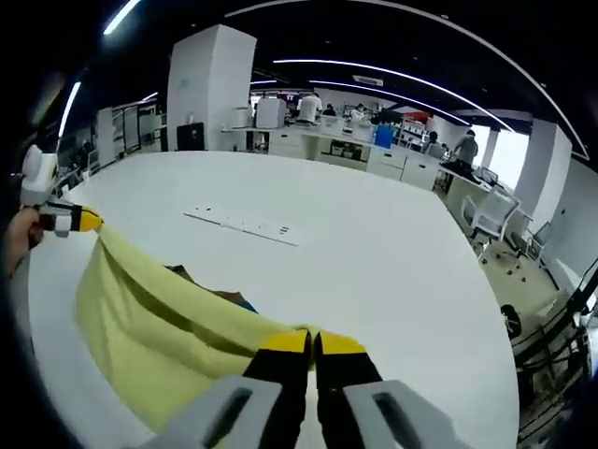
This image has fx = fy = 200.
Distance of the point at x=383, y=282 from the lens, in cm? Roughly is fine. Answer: 30
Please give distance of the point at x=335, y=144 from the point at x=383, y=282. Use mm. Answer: 4603
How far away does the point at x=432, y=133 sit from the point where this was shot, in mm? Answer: 3385
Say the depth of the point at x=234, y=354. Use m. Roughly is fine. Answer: 0.14
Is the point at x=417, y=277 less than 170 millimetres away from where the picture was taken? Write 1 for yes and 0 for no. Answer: 0
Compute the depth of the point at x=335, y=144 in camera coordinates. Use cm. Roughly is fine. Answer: 424
